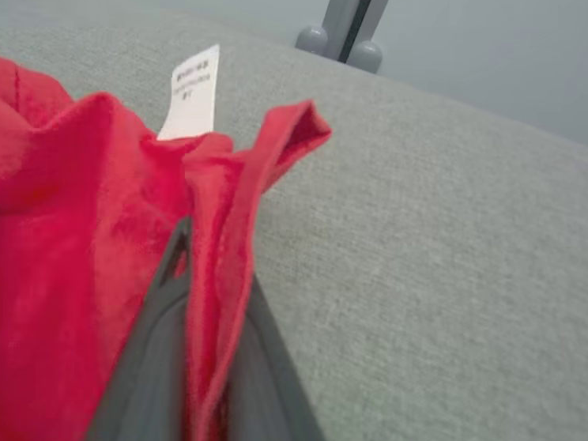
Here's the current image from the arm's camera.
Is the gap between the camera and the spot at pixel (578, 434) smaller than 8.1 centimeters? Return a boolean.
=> False
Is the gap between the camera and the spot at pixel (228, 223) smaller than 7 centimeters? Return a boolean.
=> False
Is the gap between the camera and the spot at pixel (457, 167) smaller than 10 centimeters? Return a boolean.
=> False
